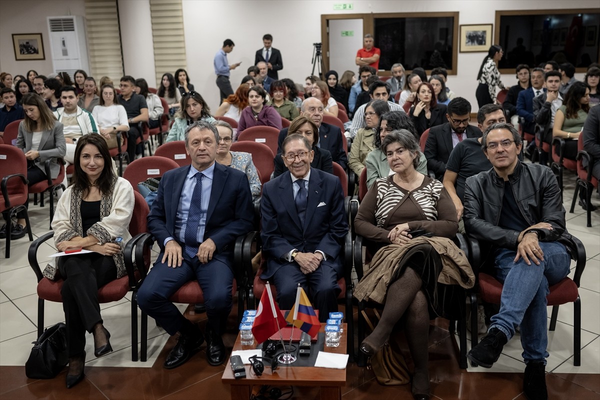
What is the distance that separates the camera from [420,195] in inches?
119

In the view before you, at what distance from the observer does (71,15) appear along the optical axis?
11.8 metres

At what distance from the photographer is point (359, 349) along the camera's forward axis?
293 cm

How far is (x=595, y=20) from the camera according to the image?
1095cm

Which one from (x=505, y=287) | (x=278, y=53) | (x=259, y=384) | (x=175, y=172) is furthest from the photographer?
(x=278, y=53)

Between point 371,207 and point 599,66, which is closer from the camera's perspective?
point 371,207

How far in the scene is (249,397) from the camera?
2.25 m

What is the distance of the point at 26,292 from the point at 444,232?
10.3ft

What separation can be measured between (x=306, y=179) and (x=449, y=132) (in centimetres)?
151

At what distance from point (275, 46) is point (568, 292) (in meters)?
9.88

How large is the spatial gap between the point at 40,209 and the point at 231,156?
327cm

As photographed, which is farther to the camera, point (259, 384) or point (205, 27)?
point (205, 27)

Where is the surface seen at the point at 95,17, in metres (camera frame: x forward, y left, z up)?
(11.59, 4.49, 4.00)

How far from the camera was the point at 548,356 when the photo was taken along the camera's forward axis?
2.91 metres

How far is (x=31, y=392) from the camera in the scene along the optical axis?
2822mm

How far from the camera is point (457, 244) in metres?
2.98

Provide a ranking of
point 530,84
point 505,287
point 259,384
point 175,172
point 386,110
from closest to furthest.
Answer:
point 259,384 < point 505,287 < point 175,172 < point 386,110 < point 530,84

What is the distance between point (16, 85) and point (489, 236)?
27.1 feet

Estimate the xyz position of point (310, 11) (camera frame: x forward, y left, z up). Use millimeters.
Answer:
(11359, -220, 4048)

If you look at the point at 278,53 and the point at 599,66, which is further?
the point at 278,53

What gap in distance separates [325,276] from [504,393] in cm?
108

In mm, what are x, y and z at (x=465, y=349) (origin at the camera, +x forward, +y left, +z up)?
(2865, -896, -810)

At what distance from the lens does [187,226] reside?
10.3ft
